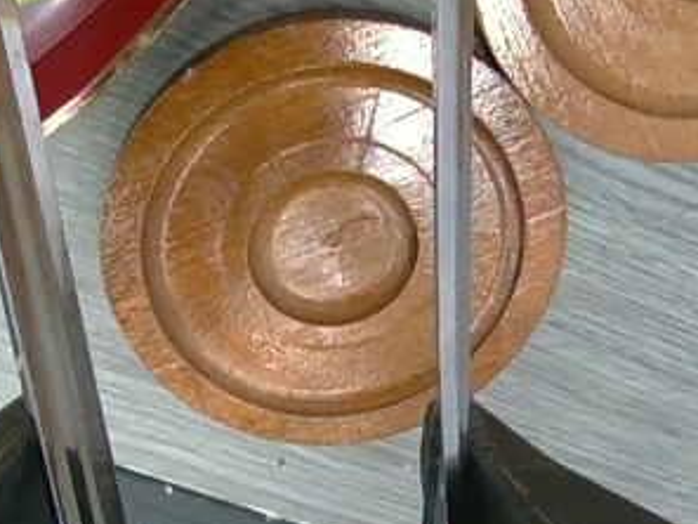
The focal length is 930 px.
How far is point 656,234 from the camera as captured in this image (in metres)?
0.238

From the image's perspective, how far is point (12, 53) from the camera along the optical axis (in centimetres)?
10.2

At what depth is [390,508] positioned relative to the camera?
0.879ft

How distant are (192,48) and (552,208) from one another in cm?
9.0

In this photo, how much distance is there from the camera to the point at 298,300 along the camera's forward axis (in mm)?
226

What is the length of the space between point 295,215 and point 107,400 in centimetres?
7.4

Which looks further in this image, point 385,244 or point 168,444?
point 168,444

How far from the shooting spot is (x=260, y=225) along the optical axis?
8.52 inches

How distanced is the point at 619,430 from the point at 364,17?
14.0 centimetres

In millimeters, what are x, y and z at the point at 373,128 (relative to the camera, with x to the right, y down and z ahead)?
(5, -29, 207)

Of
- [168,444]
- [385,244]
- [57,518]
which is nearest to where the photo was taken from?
[57,518]

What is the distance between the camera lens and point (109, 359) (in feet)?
0.771

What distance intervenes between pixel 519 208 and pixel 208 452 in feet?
0.350

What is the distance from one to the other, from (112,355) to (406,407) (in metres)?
0.077

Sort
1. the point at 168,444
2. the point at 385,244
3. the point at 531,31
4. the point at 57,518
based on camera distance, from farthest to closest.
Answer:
the point at 168,444 > the point at 385,244 > the point at 531,31 > the point at 57,518

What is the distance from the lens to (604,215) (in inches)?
9.20

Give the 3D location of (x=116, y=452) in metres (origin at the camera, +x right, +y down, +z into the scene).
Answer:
(-0.064, 0.052, 0.248)

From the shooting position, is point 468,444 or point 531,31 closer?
point 468,444

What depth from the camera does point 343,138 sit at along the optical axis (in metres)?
0.208

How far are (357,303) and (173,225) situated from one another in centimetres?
4.9

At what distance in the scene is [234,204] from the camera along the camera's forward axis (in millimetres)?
212

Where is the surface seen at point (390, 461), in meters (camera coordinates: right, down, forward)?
(0.011, 0.056, 0.260)
